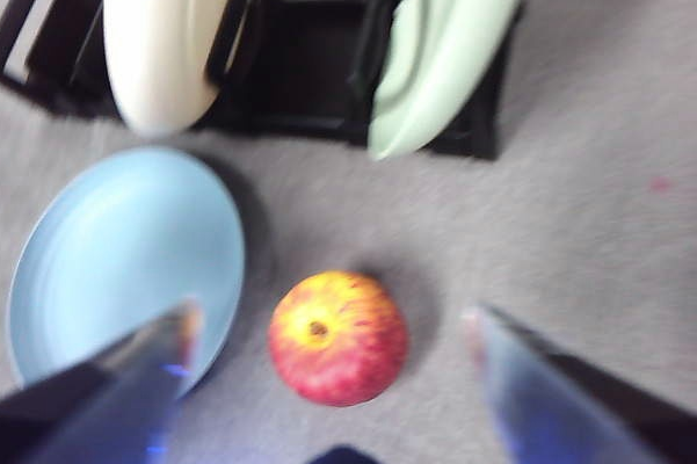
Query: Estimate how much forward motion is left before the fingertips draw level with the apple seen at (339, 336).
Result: 101 mm
